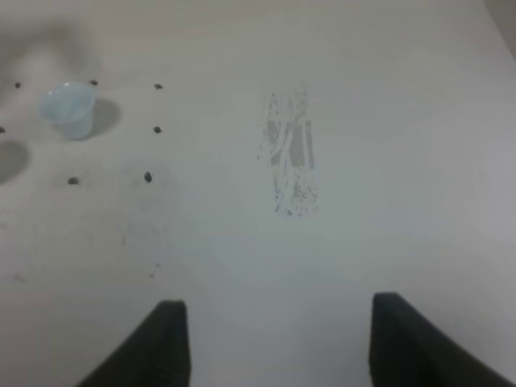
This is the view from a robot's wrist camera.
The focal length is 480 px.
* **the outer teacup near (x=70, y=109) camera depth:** 50.0 cm
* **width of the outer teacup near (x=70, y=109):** 5.1 cm
